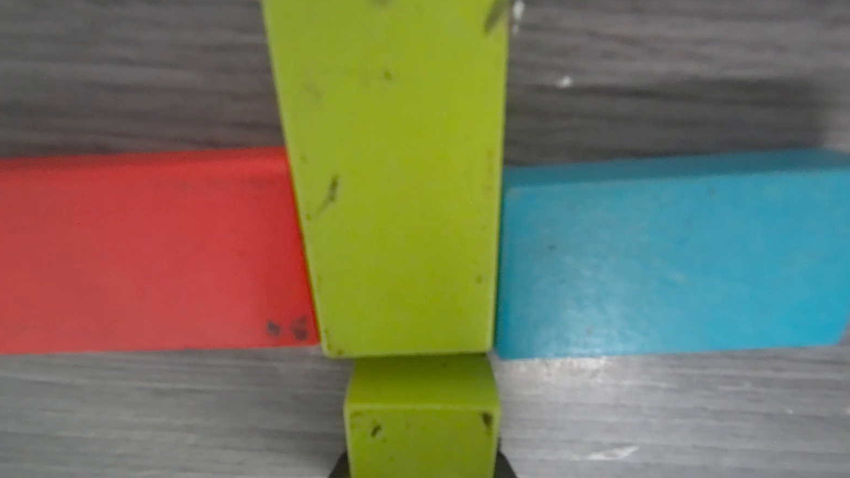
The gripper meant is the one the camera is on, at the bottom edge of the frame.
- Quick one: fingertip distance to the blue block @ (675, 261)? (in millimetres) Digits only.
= 76
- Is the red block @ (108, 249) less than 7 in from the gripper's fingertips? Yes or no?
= Yes.
